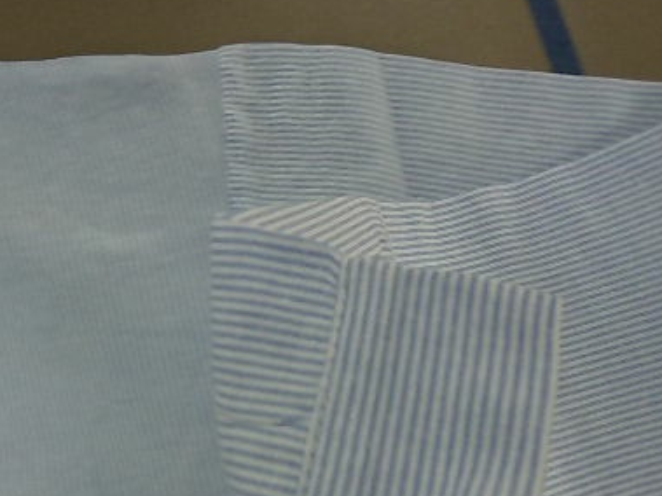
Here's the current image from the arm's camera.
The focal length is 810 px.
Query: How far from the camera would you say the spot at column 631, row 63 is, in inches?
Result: 11.6 inches
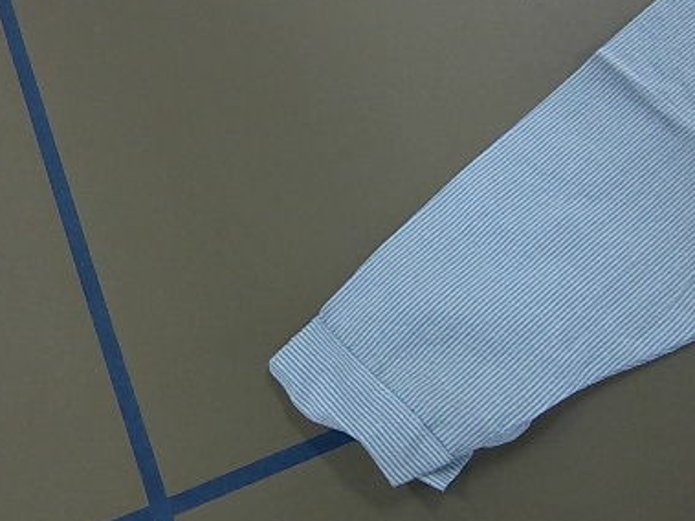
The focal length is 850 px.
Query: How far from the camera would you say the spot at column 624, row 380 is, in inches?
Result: 18.8 inches
